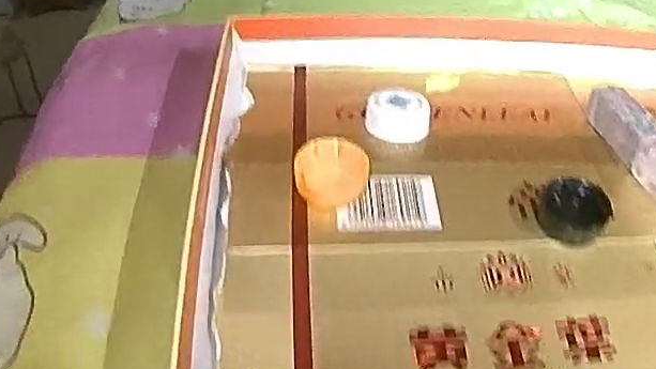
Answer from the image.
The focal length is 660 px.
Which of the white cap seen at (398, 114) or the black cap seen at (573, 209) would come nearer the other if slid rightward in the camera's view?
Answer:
The white cap
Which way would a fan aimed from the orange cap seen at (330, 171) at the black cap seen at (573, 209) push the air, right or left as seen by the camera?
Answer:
Right
